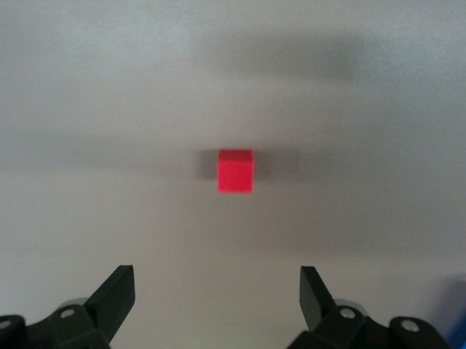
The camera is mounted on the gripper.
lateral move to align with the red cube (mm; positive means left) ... -10
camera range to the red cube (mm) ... 276
